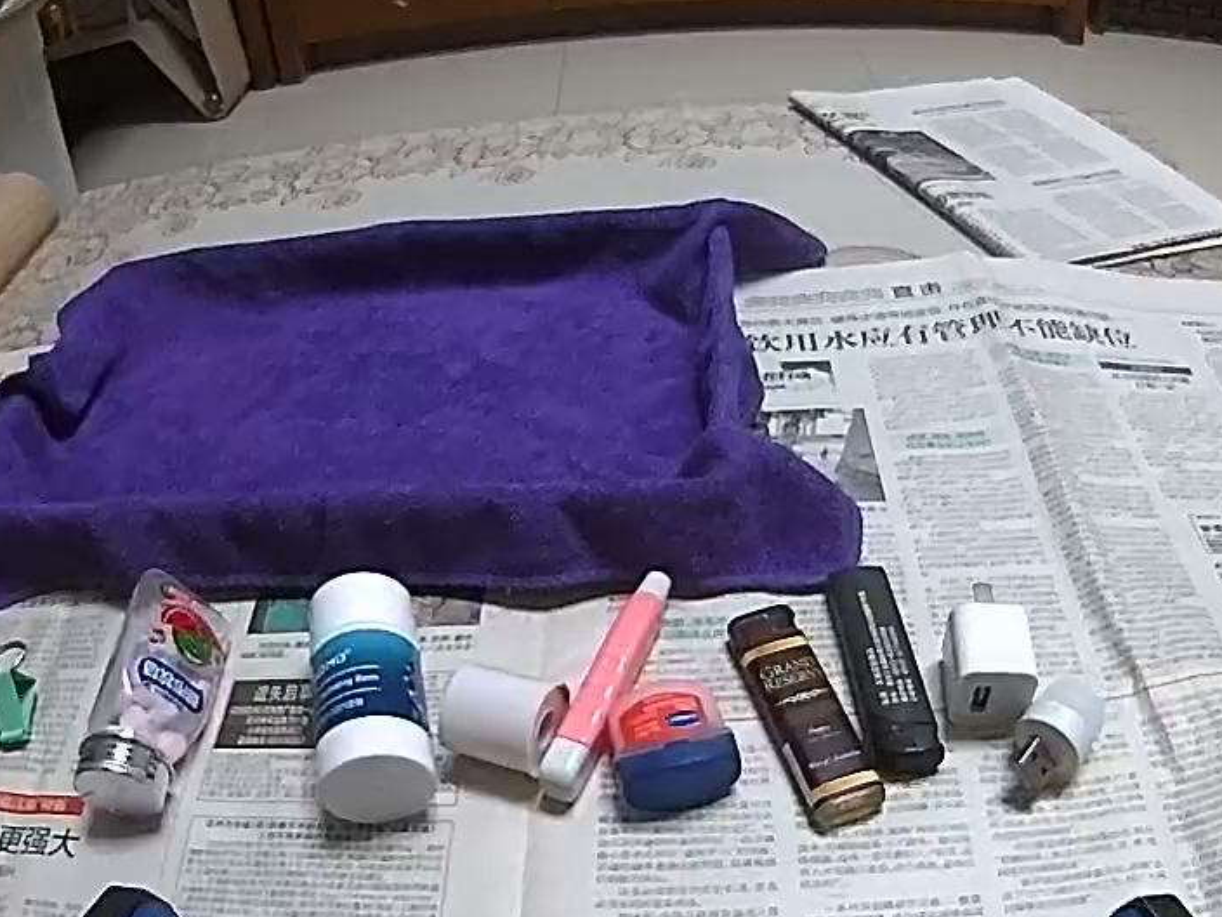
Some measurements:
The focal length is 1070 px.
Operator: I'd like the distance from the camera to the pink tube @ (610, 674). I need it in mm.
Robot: 321mm.
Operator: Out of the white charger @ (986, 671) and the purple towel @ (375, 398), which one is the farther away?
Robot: The purple towel.
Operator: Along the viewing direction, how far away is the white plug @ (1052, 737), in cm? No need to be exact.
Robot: 29cm.
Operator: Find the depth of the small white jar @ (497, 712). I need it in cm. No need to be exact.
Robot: 30cm.
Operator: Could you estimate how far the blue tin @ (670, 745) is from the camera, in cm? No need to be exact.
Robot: 30cm.
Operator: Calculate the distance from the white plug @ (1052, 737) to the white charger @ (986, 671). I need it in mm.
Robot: 28mm.
